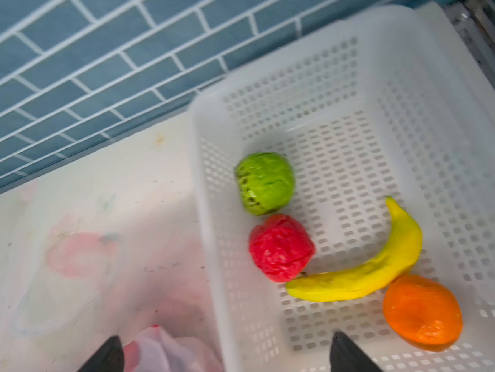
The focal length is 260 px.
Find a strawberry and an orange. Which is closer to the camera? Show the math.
Strawberry: pixel (280, 247), depth ~ 28.1 cm
Orange: pixel (421, 311), depth ~ 23.6 cm
Depths: 23.6 < 28.1
Closer: orange
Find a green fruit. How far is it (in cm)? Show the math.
Position in the image: (265, 182)
Opposite edges: (238, 189), (294, 175)
Apparent span = sqrt((294 - 238)**2 + (189 - 175)**2) = 58 px
Real span ~ 7.2 cm
Depth = focal length * real span / apparent span = 260 * 7.2 / 58 = 32.3 cm
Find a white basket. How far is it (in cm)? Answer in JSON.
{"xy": [206, 197], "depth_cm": 29.5}
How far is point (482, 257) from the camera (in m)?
0.236
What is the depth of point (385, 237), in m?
0.306
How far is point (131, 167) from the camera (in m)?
0.489
